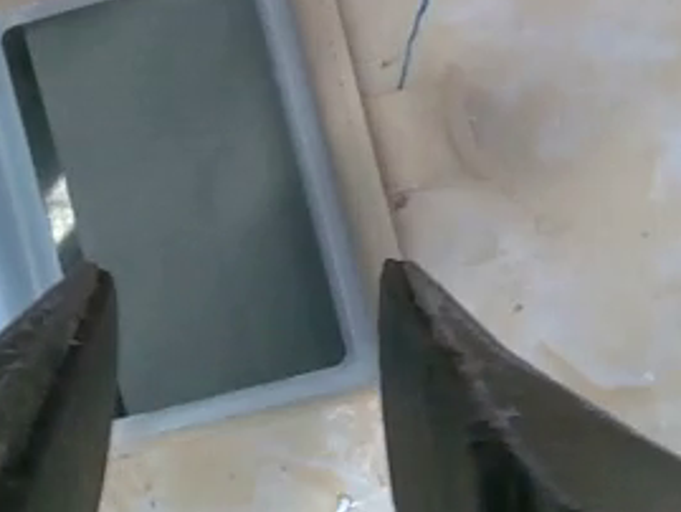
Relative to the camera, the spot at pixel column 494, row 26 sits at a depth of twenty-four centimetres.
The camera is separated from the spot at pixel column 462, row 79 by twenty-four centimetres.
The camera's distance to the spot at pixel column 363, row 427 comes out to twenty-five centimetres.
